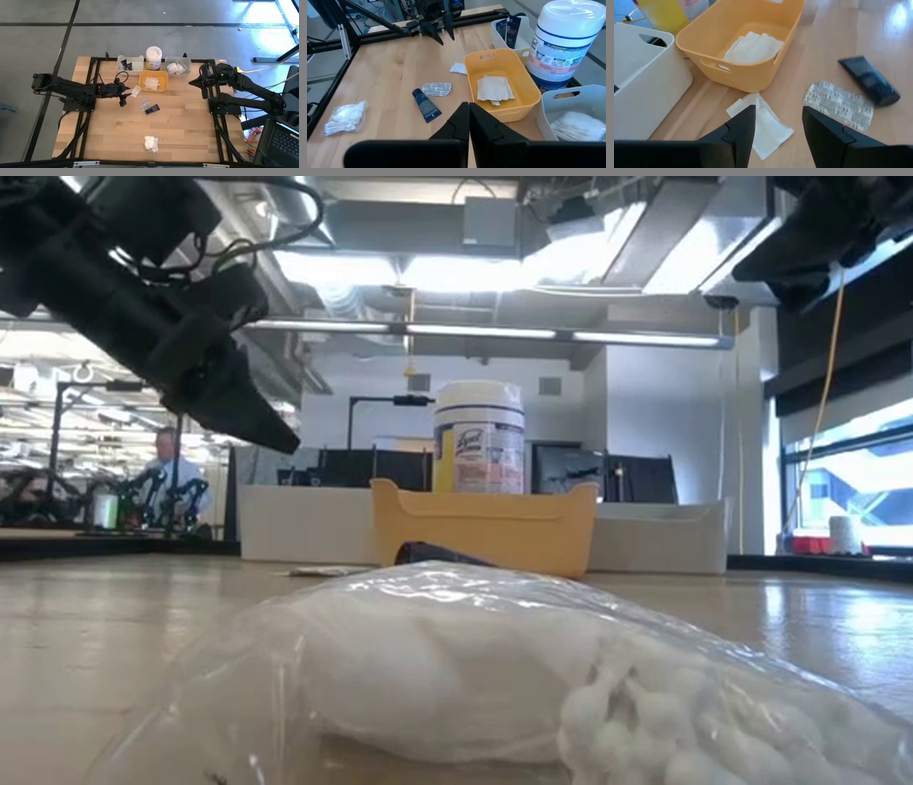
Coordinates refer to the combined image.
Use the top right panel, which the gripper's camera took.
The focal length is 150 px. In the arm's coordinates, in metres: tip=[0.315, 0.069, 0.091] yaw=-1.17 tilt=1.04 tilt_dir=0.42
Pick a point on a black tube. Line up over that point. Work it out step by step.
Black tube: at (869, 86)
Going straight down, the gripper lands at: (776, 151)
Gap right in the picture ~ 0.138 m
Gap up in the picture ~ 0.083 m
Picture right, in the arm's axes = (cos(yaw), sin(yaw)) = (cos(-1.17), sin(-1.17)) = (0.390, -0.921)
Picture up, in the arm's axes = (-sin(yaw), cos(yaw)) = (0.921, 0.390)
Move = gap right * picture right + gap up * picture up = 0.138 * (0.390, -0.921) + 0.083 * (0.921, 0.390) = (0.130, -0.095) m
Target = tip + move = (0.315, 0.069) + (0.130, -0.095) = (0.445, -0.026) m
Distance to move = sqrt(0.130**2 + (-0.095)**2) = 0.161 m
Lined up before moving (within 0.02 m)? 0.161 >= 0.02, so no
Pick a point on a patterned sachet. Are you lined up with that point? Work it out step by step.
Patterned sachet: at (839, 104)
Going straight down, the gripper lands at: (776, 151)
Gap right in the picture ~ 0.094 m
Gap up in the picture ~ 0.062 m
Picture right, in the arm's axes = (cos(yaw), sin(yaw)) = (cos(-1.17), sin(-1.17)) = (0.390, -0.921)
Picture up, in the arm's axes = (-sin(yaw), cos(yaw)) = (0.921, 0.390)
Move = gap right * picture right + gap up * picture up = 0.094 * (0.390, -0.921) + 0.062 * (0.921, 0.390) = (0.094, -0.062) m
Target = tip + move = (0.315, 0.069) + (0.094, -0.062) = (0.409, 0.007) m
Distance to move = sqrt(0.094**2 + (-0.062)**2) = 0.113 m
Lined up (within 0.02 m)? 0.113 >= 0.02, so no
